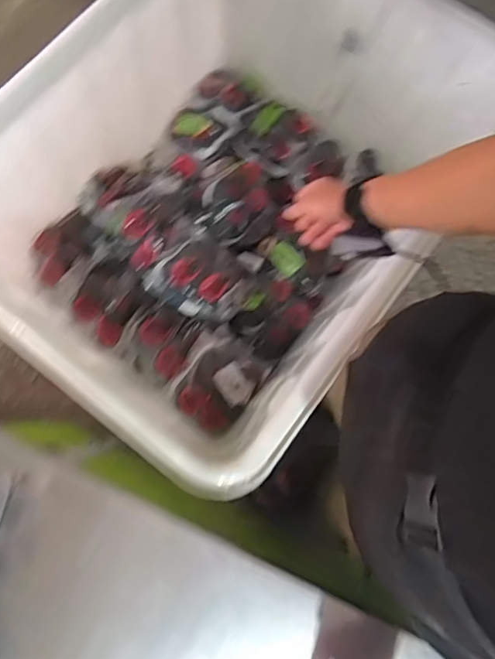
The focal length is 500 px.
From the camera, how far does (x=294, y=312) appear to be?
4.031 feet

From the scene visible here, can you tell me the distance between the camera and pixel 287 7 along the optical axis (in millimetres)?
994

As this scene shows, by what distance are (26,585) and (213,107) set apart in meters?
1.07

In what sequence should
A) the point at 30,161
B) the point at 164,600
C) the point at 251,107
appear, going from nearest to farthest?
the point at 164,600
the point at 30,161
the point at 251,107

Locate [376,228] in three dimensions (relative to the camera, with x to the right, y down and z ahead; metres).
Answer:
(0.156, -0.124, 0.611)

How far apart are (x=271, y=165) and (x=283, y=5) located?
384 millimetres

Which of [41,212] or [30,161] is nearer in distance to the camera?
[30,161]

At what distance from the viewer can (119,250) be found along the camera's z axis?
1.14 meters

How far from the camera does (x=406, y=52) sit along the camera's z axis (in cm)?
101.1

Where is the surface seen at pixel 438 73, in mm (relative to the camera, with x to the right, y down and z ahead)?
(401, -539, 1037)

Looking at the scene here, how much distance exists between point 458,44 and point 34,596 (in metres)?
1.16

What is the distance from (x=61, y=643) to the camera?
63.7 centimetres

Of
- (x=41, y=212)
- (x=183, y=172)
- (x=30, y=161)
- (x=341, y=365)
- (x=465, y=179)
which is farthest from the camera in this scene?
(x=183, y=172)

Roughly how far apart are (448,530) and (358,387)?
207 millimetres

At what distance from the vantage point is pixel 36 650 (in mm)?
630

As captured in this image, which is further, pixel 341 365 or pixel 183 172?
pixel 183 172

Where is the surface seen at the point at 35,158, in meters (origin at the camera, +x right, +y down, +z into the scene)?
(-0.445, -0.359, 0.984)

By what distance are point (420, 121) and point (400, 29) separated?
10.92 inches

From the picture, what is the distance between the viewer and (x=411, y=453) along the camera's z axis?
427 millimetres

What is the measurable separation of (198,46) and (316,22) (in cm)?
29.7

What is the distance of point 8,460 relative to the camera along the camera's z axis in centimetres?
63.0

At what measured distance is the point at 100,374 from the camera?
0.79 m

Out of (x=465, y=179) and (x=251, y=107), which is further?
(x=251, y=107)
